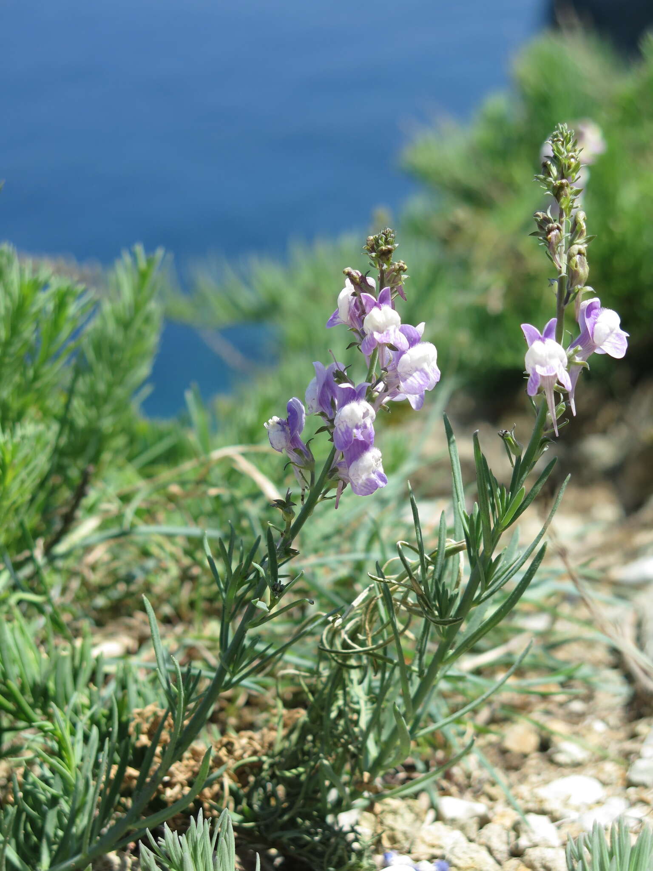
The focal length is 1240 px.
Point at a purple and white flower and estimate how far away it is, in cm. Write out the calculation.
Pixel: (546, 364)
Edges: (535, 327), (556, 434)
Span in the image = √((556 − 535)² + (434 − 327)²) = 109 px
Actual span ≈ 2.1 cm
Distance from the camera = focal length × actual span / span in the image = 1240 × 2.1 / 109 = 23.9 cm
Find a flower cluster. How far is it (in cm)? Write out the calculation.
Pixel: (569, 270)
Edges: (555, 432), (569, 129)
Span in the image = √((569 − 555)² + (432 − 129)²) = 303 px
Actual span ≈ 6.1 cm
Distance from the camera = focal length × actual span / span in the image = 1240 × 6.1 / 303 = 25.0 cm
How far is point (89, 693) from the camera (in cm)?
31.6
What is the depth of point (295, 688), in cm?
36.1
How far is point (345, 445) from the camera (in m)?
0.243
